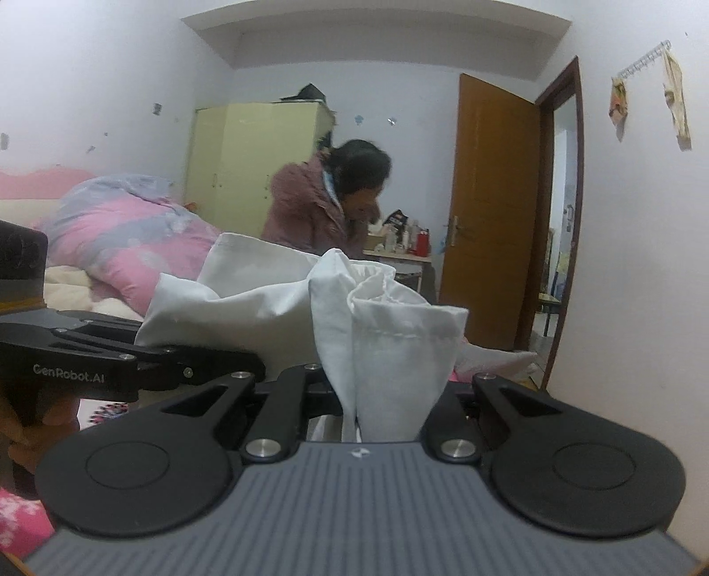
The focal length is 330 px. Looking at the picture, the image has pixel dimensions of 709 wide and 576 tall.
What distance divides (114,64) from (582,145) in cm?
279.8

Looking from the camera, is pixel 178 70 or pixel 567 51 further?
pixel 178 70

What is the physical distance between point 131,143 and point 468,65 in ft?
8.295

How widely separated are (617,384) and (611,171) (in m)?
0.930

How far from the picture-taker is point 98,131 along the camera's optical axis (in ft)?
4.502

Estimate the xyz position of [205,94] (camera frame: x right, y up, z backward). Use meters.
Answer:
(-1.305, 1.524, -2.276)

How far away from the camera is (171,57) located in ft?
5.769

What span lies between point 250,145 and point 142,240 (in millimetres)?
1487

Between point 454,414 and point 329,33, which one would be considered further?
point 329,33

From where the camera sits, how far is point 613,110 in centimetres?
98.7

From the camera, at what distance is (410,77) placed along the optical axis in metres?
2.270

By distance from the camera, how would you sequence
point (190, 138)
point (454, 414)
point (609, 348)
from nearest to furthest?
point (454, 414), point (609, 348), point (190, 138)

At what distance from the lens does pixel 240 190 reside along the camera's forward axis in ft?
7.253

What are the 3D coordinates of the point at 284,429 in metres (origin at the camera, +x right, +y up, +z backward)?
(-0.016, -0.033, -0.064)

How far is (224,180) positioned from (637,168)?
8.075 feet

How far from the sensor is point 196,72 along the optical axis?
2084mm

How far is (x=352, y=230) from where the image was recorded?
42.61 inches

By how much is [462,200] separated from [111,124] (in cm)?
231.8

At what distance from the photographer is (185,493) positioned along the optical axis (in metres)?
0.041

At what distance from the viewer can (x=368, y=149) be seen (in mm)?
991

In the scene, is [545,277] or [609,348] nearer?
[609,348]

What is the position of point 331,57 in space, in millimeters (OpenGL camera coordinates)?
(-245, 1829, -2360)

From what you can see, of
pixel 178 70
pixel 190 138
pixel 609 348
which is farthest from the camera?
pixel 190 138
